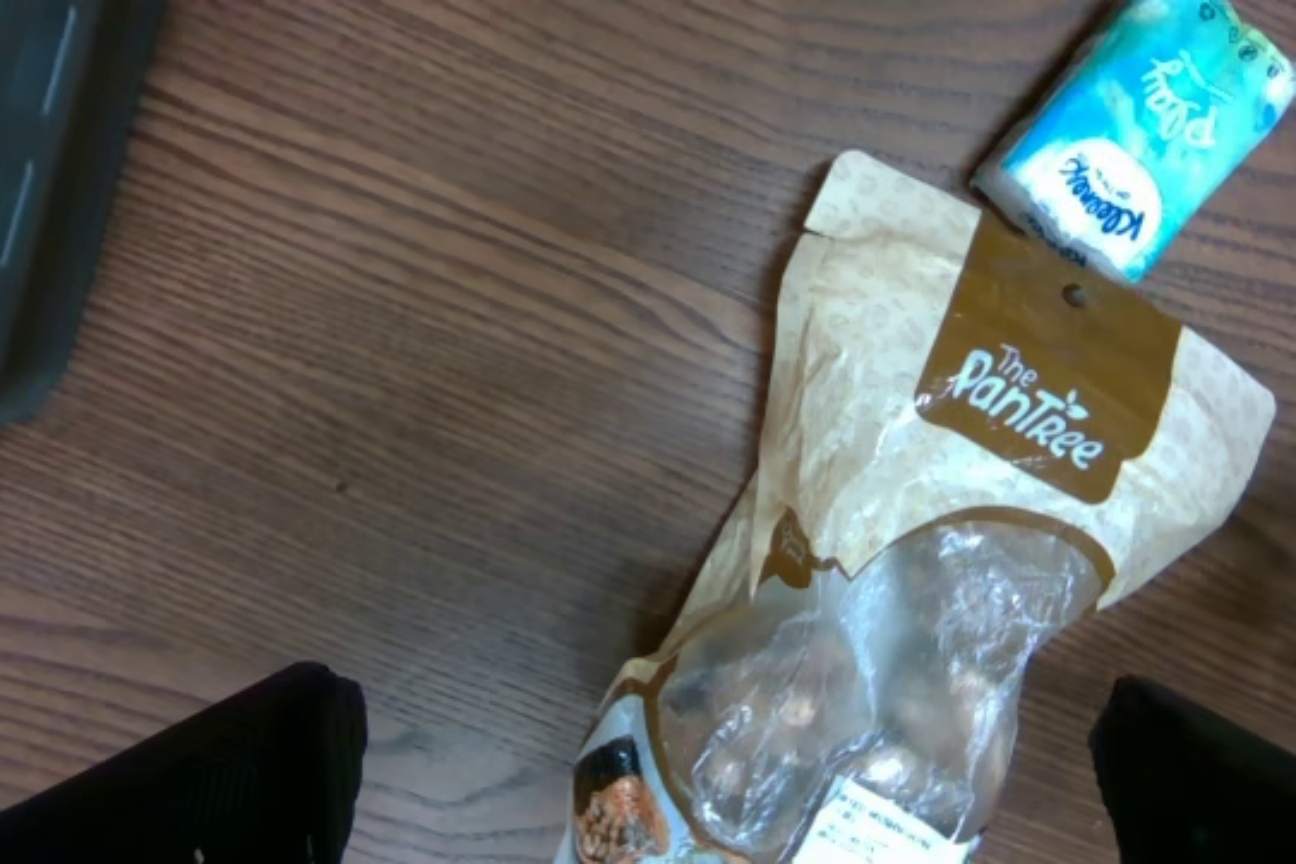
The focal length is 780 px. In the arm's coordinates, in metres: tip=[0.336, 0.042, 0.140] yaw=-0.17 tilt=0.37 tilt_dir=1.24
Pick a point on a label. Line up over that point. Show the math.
Label: pixel (1047, 373)
Where the gripper would land: (689, 501)
Error right in the image: about 0.094 m
Error up in the image: about 0.040 m
Image right, in the arm's axes = (cos(yaw), sin(yaw)) = (cos(-0.17), sin(-0.17)) = (0.986, -0.169)
Image up, in the arm's axes = (-sin(yaw), cos(yaw)) = (0.169, 0.986)
Move = error right * image right + error up * image up = 0.094 * (0.986, -0.169) + 0.040 * (0.169, 0.986) = (0.099, 0.024) m
New position = tip + move = (0.336, 0.042) + (0.099, 0.024) = (0.435, 0.066) m
Length of the move = sqrt(0.099^2 + 0.024^2) = 0.102 m
Lined up before the move (within 0.02 m)? 0.102 >= 0.02, so no
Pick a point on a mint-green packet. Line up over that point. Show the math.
Mint-green packet: pixel (1170, 99)
Where the gripper would land: (689, 501)
Error right in the image: about 0.128 m
Error up in the image: about 0.114 m
Image right, in the arm's axes = (cos(yaw), sin(yaw)) = (cos(-0.17), sin(-0.17)) = (0.986, -0.169)
Image up, in the arm's axes = (-sin(yaw), cos(yaw)) = (0.169, 0.986)
Move = error right * image right + error up * image up = 0.128 * (0.986, -0.169) + 0.114 * (0.169, 0.986) = (0.145, 0.091) m
New position = tip + move = (0.336, 0.042) + (0.145, 0.091) = (0.481, 0.133) m
Length of the move = sqrt(0.145^2 + 0.091^2) = 0.171 m
Lined up before the move (within 0.02 m)? 0.171 >= 0.02, so no
